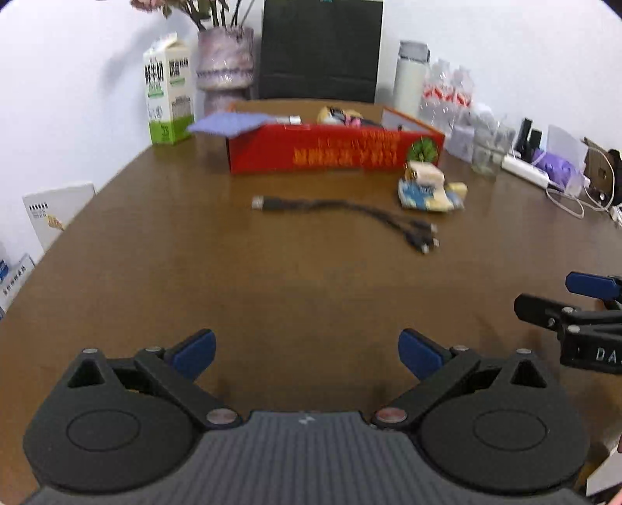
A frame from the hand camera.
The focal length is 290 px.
Looking at this photo, what's the depth of the surface at (226, 400)? Roughly is fine. Reply in plain English.
Looks like 144 mm.

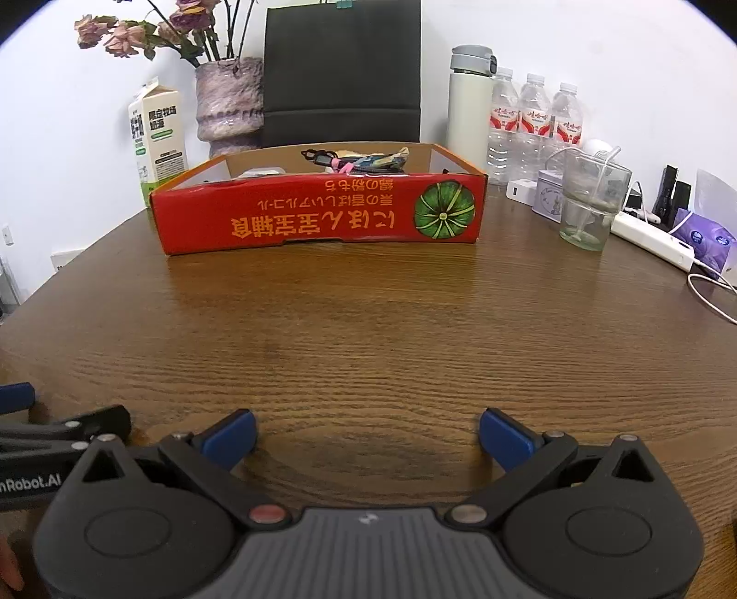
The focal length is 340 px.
Looking at this photo, what's the depth of the surface at (149, 325)? Roughly is fine. Reply in plain English.
Looks like 216 mm.

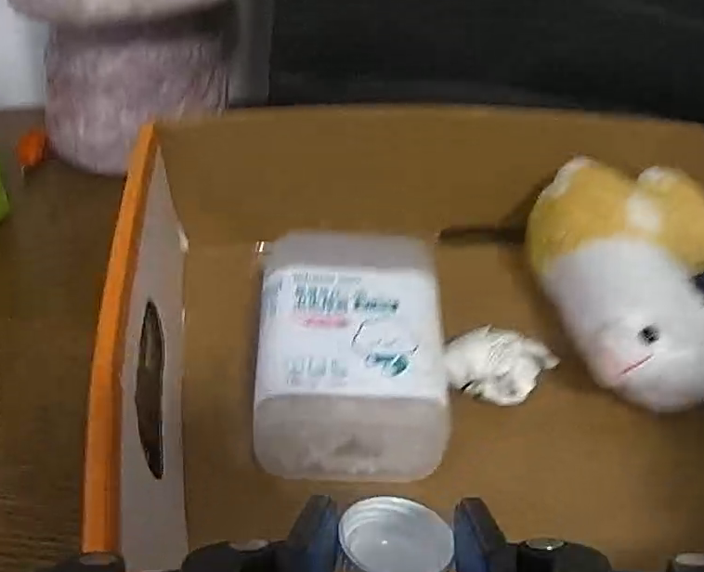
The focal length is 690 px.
Looking at this photo, what's the depth of the surface at (498, 309)? Roughly is fine. Reply in plain English.
Looks like 300 mm.

